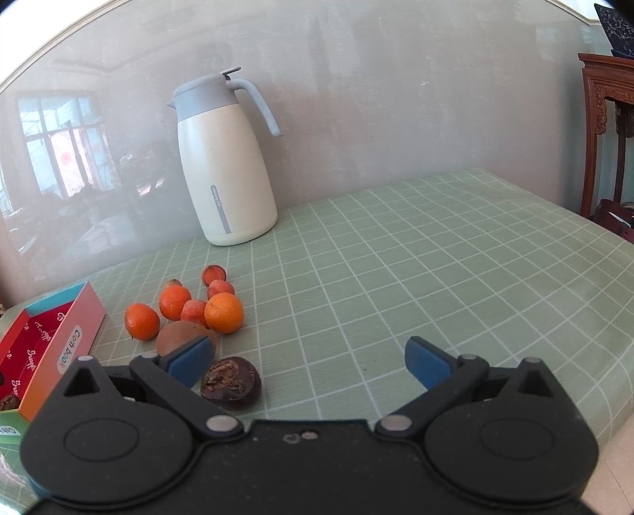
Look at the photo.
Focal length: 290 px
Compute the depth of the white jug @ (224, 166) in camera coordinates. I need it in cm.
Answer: 40
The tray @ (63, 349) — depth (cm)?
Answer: 24
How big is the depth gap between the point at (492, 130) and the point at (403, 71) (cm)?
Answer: 8
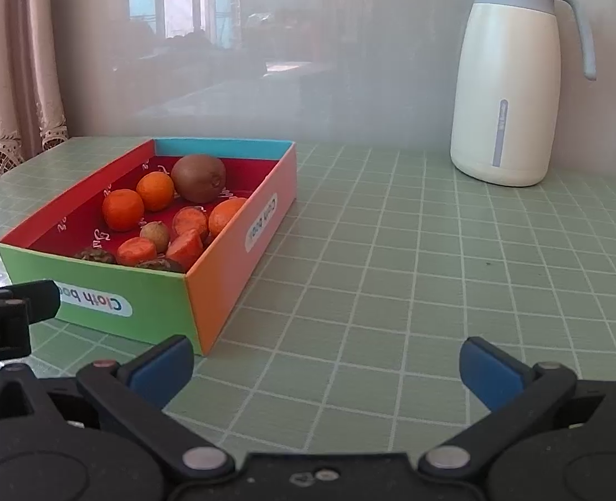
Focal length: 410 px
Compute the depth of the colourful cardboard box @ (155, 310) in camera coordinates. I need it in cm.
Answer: 22
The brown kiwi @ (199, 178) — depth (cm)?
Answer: 39
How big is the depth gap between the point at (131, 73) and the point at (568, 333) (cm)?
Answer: 43
